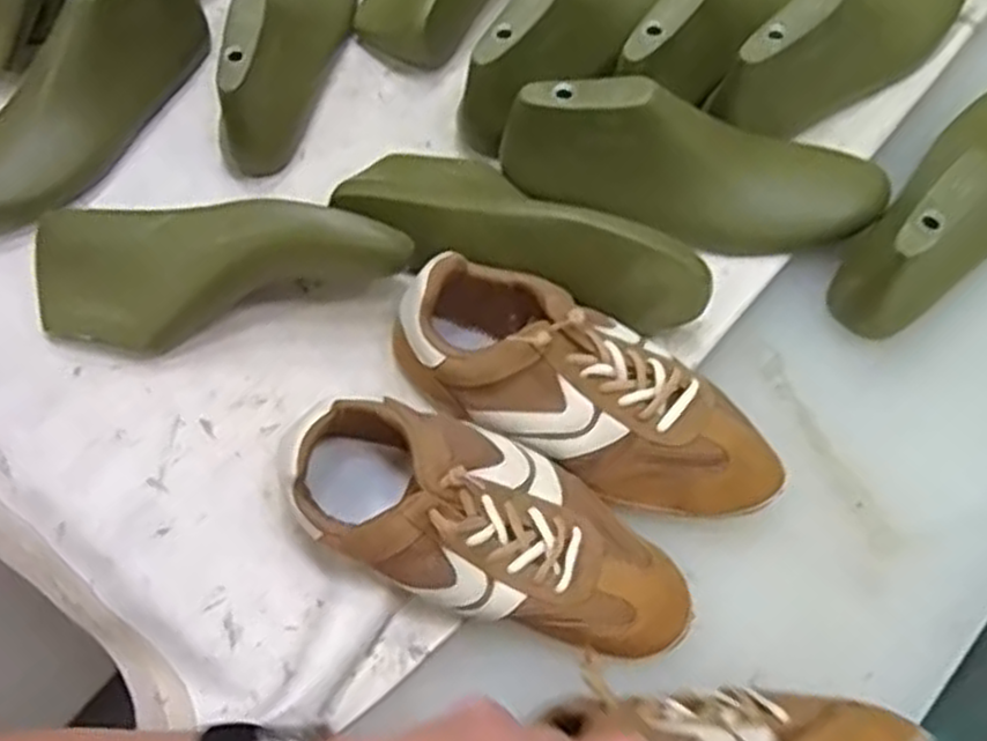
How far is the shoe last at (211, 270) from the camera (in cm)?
59.5
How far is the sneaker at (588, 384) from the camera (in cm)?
55.2
